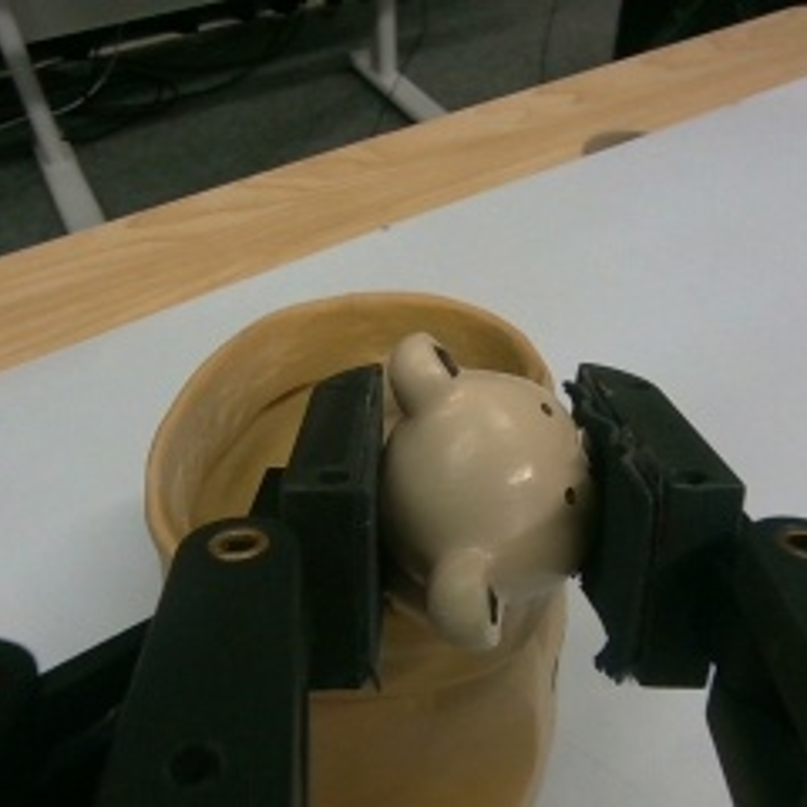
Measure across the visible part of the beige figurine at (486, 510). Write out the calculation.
Real size ≈ 3.4 cm
Edge pixels: (479, 648), (494, 376)
Apparent size = sqrt((494 - 479)^2 + (648 - 376)^2) = 272 px
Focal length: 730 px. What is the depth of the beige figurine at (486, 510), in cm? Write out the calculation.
Distance = focal length * real size / apparent size = 730 * 3.4 / 272 = 9.1 cm
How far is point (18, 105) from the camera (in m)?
1.68
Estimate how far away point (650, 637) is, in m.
0.08
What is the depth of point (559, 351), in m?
0.24
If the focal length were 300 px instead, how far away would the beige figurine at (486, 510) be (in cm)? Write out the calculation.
Distance = focal length * real size / apparent size = 300 * 3.4 / 272 = 3.8 cm
